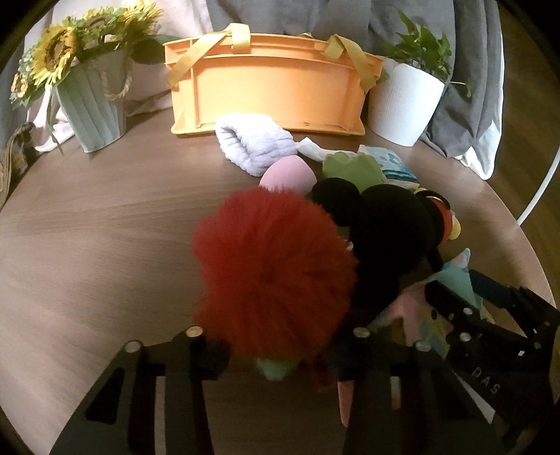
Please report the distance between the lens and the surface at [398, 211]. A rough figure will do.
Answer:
120 millimeters
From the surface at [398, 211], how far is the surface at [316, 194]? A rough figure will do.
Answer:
55 millimeters
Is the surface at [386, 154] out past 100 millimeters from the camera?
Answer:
yep
